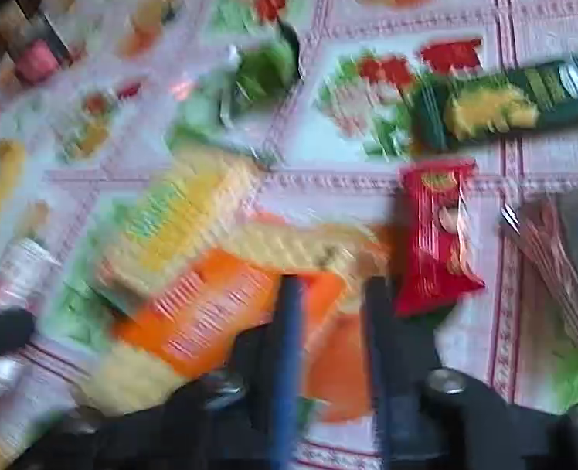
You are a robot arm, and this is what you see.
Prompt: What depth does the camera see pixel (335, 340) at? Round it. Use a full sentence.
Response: The image puts pixel (335, 340) at a depth of 0.18m.

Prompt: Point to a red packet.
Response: (436, 239)

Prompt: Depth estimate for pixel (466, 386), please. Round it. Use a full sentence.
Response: The range from the camera to pixel (466, 386) is 0.08m.

